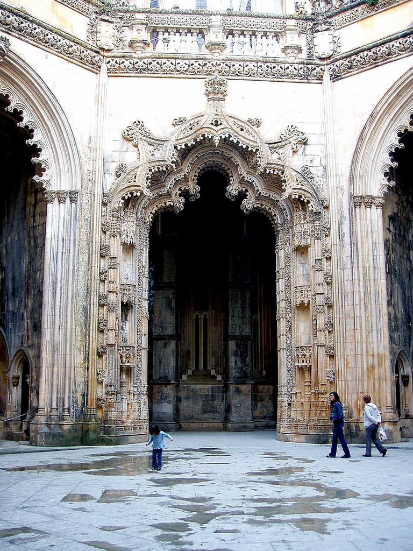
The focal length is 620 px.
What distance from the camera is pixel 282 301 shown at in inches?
728

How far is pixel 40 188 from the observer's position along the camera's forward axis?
59.6 feet

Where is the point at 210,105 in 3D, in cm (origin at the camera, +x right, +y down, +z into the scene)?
(12, -505, 1852)

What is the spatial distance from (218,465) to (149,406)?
1157 cm

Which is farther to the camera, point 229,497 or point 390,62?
point 390,62

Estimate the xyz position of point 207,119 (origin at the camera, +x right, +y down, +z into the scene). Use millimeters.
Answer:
(24, -4596, 18359)

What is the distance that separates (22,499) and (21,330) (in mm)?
11199

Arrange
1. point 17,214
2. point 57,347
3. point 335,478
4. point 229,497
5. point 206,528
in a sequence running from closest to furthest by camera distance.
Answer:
point 206,528
point 229,497
point 335,478
point 57,347
point 17,214

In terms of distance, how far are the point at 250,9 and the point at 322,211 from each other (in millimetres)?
8540

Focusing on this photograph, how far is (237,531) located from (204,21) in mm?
16454

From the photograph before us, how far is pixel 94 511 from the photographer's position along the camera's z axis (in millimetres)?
7422

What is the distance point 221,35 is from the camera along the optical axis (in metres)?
19.0

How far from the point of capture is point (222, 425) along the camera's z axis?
2339 centimetres

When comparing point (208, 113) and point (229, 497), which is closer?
point (229, 497)

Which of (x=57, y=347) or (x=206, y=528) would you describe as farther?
(x=57, y=347)

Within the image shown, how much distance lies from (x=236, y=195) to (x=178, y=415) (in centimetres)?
911

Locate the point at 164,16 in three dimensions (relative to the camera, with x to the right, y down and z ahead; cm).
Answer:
(-129, -793, 1911)

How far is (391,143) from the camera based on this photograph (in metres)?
17.5

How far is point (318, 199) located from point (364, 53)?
4.49 meters

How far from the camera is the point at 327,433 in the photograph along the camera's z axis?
55.7 ft

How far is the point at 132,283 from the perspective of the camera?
17938 mm

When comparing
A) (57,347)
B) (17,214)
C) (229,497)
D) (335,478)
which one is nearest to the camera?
(229,497)

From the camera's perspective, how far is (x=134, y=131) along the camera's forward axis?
59.8ft
